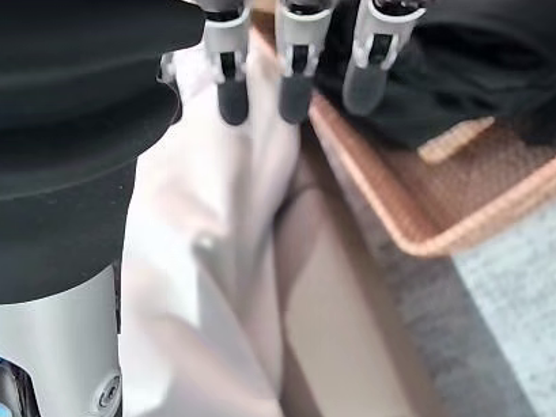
The surface at (x=518, y=357) — depth in metres? Round it. Leave out the unit.
Answer: 0.50
distance the surface at (x=518, y=357) and the surface at (x=235, y=383)
[metres] Round it. Leave out the unit.
Answer: 0.34
Checking: how far is the surface at (x=295, y=222) from my camera right now in metres? Round it. Leave out the unit.
Answer: 0.44
delta depth the surface at (x=431, y=356) vs the surface at (x=137, y=124) in metres? Round it. Leave out the unit.
Answer: 0.49
